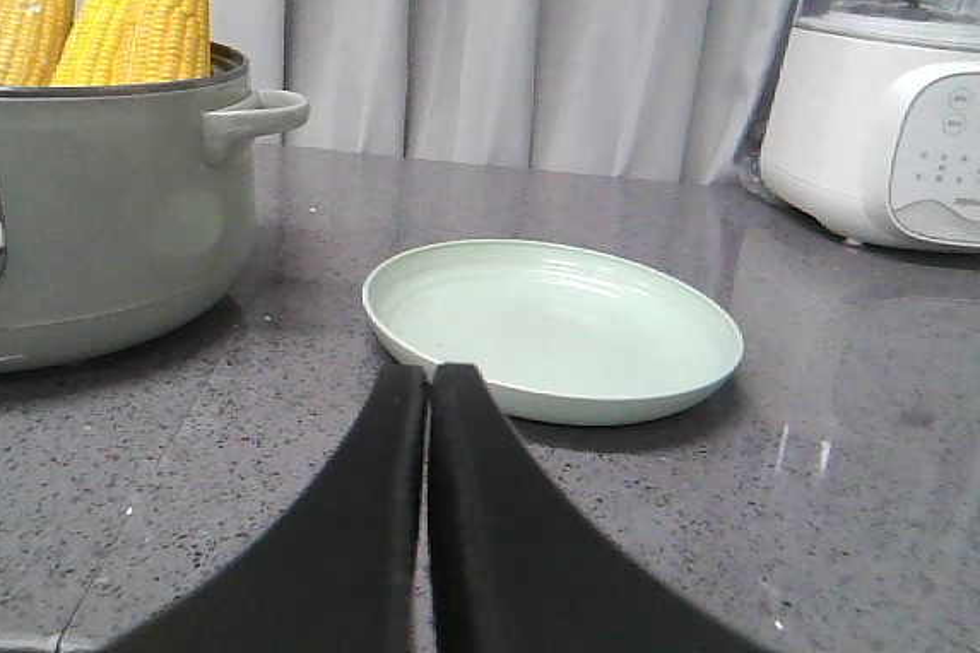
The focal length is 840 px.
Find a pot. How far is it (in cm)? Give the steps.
Position in the image: (65, 224)
Opposite edges: (79, 89), (111, 352)
Size in the image = sqrt((111 - 79)^2 + (352 - 89)^2) = 265 px
Actual size ≈ 12.1 cm
Depth = focal length * actual size / size in the image = 840 * 12.1 / 265 = 38.4 cm
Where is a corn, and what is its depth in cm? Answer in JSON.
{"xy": [24, 24], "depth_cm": 48.0}
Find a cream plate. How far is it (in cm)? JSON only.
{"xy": [578, 335], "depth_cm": 46.9}
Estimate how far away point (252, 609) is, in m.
0.062
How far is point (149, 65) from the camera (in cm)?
44.5
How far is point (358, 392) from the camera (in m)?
0.404
